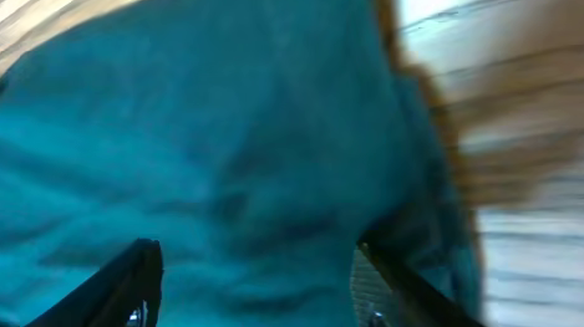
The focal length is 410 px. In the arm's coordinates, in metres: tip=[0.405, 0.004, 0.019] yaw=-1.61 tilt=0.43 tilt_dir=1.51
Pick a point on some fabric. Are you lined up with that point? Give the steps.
Fabric: pixel (207, 127)
Going straight down, the gripper lands at: (293, 200)
Offset right in the image: about -0.028 m
Offset up in the image: about 0.018 m
Image right, in the arm's axes = (cos(yaw), sin(yaw)) = (cos(-1.61), sin(-1.61)) = (-0.039, -0.999)
Image up, in the arm's axes = (-sin(yaw), cos(yaw)) = (0.999, -0.039)
Move = offset right * image right + offset up * image up = -0.028 * (-0.039, -0.999) + 0.018 * (0.999, -0.039) = (0.019, 0.027) m
New position = tip + move = (0.405, 0.004) + (0.019, 0.027) = (0.424, 0.031) m
Distance to move = sqrt(0.019^2 + 0.027^2) = 0.033 m
Lined up (within 0.02 m)? 0.033 >= 0.02, so no
